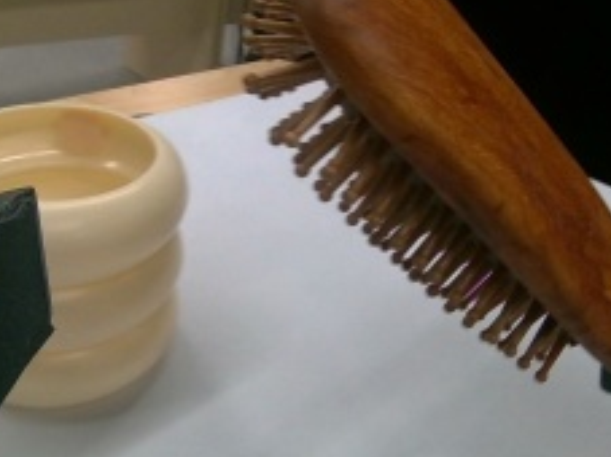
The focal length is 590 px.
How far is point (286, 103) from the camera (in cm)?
54.9
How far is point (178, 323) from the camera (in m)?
0.298
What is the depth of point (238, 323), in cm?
30.3
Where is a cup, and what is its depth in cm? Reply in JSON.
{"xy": [65, 240], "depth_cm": 19.7}
